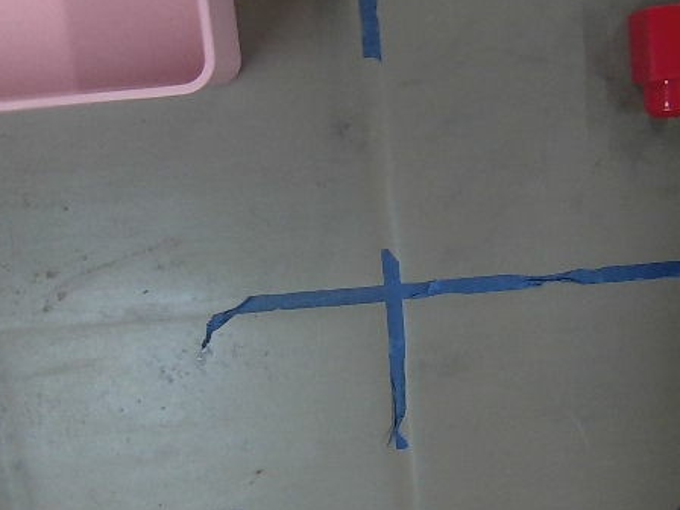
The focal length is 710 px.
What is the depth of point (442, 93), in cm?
39.9
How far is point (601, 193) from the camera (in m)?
0.413
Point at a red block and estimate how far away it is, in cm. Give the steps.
Position in the image: (668, 34)
Edges: (667, 5), (674, 115)
Size in the image = √((674 − 667)² + (115 − 5)²) = 110 px
Real size ≈ 5.6 cm
Distance from the camera = focal length × real size / size in the image = 710 × 5.6 / 110 = 36.1 cm
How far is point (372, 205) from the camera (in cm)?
41.3
